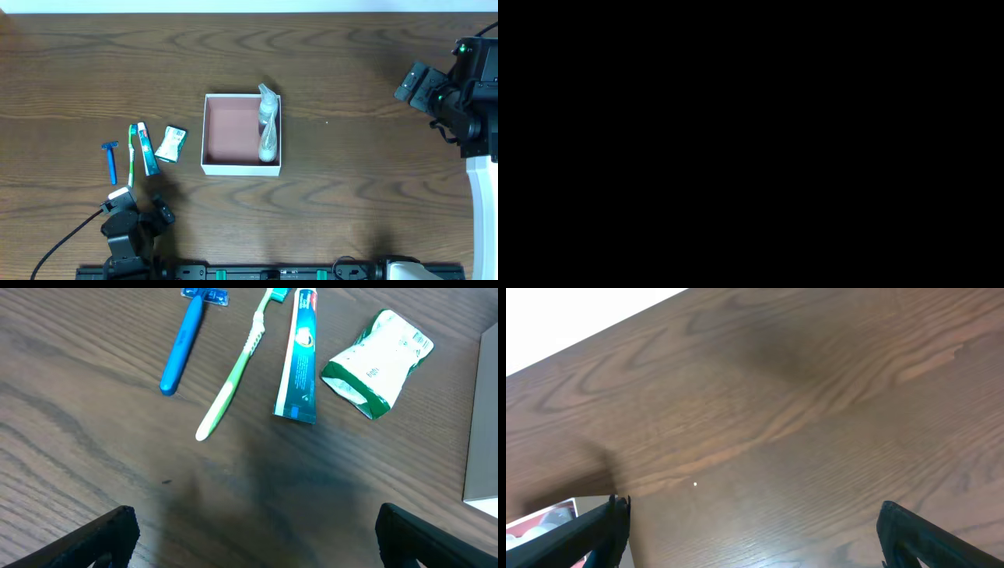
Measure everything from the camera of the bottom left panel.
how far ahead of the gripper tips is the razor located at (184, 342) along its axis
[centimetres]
13.7

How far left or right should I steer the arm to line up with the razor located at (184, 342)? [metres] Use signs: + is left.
0.051

